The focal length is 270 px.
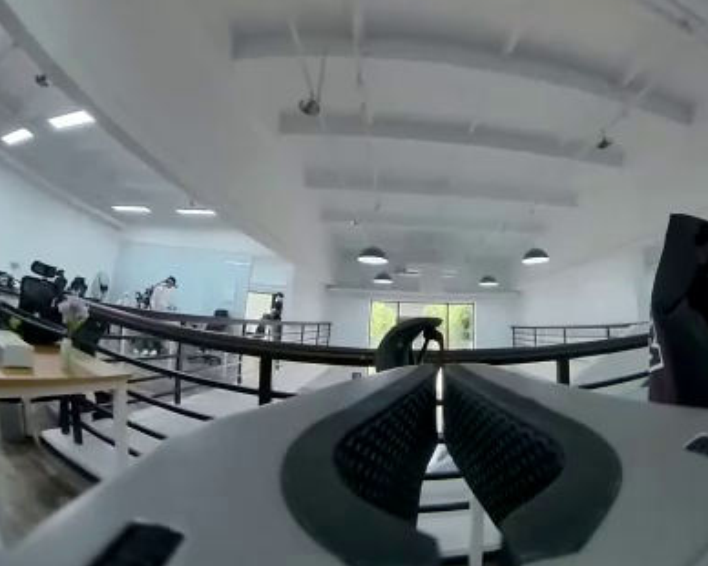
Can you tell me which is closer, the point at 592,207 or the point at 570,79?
the point at 570,79

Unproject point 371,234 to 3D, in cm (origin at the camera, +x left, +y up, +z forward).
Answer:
(-41.8, 122.9, 707.0)

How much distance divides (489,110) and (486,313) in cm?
569.8

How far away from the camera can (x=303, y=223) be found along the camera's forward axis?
19.092ft

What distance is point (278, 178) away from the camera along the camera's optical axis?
441.3cm

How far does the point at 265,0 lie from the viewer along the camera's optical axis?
1.776 meters

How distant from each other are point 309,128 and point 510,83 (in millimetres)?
2768

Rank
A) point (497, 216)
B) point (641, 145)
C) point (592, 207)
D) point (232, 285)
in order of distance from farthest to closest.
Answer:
point (232, 285)
point (497, 216)
point (592, 207)
point (641, 145)

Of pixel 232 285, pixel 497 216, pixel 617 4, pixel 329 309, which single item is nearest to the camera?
pixel 617 4

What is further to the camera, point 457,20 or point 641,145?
point 641,145

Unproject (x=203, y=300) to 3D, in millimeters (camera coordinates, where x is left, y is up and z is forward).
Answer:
(3495, -468, 6489)

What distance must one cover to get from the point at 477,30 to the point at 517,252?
245.90 inches

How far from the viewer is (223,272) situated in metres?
6.575

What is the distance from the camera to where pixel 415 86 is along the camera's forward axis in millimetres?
2684

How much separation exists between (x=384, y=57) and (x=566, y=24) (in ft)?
5.817

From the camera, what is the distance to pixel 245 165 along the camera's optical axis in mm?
3462

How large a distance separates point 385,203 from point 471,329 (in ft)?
14.372

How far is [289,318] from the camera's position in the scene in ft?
20.904

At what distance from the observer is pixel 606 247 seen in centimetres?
366.3

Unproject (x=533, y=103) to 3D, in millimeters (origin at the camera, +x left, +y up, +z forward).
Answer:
(-2110, 2199, 2432)

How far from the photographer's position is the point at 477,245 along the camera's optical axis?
22.251 ft

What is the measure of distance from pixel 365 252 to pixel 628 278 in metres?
4.699

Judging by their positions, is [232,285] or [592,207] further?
[232,285]
